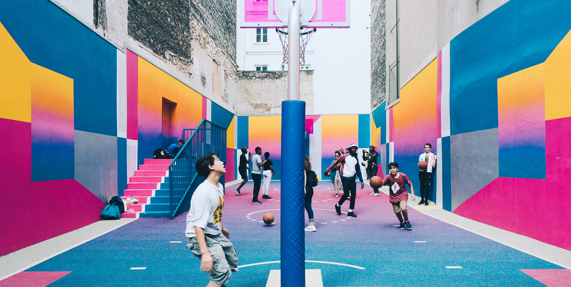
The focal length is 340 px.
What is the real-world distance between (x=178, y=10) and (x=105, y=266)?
10.2 metres

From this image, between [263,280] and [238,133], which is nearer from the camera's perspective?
[263,280]

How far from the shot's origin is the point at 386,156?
17.0 meters

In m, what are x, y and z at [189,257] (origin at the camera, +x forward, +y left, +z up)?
(5.03, 1.40, -1.66)

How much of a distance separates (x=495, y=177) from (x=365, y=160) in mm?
9970

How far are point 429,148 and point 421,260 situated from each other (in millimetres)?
5789

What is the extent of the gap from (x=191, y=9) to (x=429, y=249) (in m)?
12.3

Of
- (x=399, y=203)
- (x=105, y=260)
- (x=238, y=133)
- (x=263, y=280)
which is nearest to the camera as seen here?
(x=263, y=280)

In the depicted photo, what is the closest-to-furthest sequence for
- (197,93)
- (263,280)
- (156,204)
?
1. (263,280)
2. (156,204)
3. (197,93)

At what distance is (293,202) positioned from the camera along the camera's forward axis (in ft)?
10.5

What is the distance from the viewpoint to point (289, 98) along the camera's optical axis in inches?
130

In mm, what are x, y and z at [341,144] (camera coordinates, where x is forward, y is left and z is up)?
(20609, -3377, -57)

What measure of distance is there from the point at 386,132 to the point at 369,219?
31.4 ft

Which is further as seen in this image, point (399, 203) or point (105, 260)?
point (399, 203)

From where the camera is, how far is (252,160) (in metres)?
11.7

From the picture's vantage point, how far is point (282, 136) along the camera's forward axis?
10.6 ft

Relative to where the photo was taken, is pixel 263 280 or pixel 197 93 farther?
pixel 197 93

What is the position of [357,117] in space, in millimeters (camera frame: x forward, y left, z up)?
(20781, -4354, 1581)

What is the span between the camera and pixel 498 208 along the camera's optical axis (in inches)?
265

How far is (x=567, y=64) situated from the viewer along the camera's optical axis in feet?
17.1

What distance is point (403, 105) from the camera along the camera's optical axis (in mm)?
13367

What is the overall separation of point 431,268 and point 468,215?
160 inches

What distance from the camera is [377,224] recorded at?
736cm
